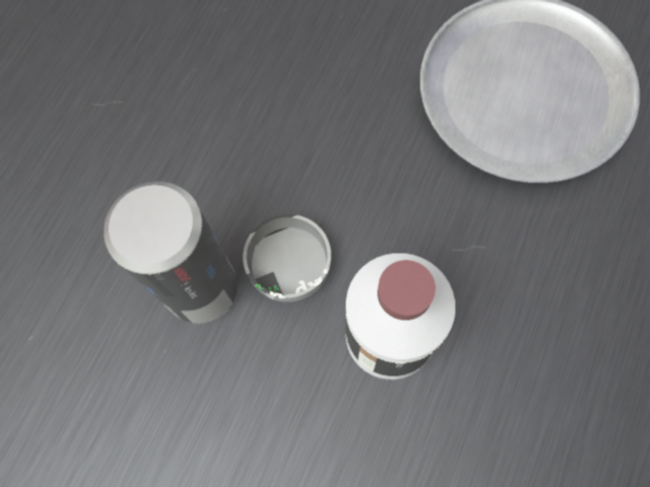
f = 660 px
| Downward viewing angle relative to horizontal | 71 deg |
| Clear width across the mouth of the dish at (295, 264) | 5.7 cm |
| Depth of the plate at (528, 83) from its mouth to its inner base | 0.9 cm |
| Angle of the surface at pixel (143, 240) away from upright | 90 deg |
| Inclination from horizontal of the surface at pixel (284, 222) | 84 deg |
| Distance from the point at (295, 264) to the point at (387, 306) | 15.0 cm |
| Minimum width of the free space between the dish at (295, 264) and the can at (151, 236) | 0.8 cm |
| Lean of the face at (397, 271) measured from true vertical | 90 deg |
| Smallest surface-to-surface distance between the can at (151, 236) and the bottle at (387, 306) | 8.2 cm |
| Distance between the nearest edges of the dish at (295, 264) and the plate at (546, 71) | 11.8 cm |
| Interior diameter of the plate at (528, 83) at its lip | 16.6 cm |
